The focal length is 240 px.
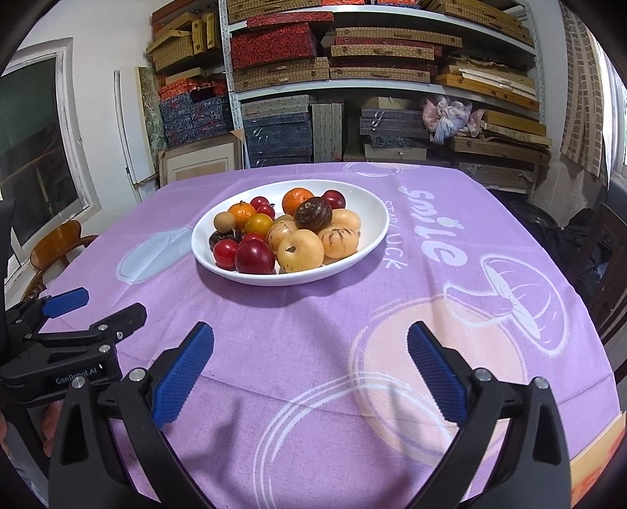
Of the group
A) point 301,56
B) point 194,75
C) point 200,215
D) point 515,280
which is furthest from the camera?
point 194,75

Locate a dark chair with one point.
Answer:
(591,244)

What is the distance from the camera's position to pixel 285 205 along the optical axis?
0.32 metres

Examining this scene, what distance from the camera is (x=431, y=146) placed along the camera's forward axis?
3.561 ft

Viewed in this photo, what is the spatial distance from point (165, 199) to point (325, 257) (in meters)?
0.54

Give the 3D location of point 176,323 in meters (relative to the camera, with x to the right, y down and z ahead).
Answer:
(-0.137, 0.068, 0.213)

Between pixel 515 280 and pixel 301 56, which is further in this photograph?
pixel 301 56

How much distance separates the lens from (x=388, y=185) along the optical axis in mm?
461

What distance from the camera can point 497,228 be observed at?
0.30 meters

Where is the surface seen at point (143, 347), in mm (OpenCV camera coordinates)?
(-167, 91, 187)

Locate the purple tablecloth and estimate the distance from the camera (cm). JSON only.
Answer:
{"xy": [313, 313], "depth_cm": 20.9}

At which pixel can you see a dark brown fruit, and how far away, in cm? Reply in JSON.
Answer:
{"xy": [313, 214], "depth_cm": 25.1}

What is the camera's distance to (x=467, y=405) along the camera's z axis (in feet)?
0.17

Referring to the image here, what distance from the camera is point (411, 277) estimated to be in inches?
9.42

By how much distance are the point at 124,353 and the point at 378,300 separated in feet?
0.88

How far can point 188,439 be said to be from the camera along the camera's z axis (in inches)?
4.73

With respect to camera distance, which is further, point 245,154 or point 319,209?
point 245,154

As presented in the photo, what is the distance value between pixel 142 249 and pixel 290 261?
1.000 ft

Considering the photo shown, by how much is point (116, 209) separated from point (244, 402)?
4.919ft

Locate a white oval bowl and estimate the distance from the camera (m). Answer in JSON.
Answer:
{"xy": [364, 203], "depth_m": 0.334}

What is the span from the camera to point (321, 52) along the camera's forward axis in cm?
93.5
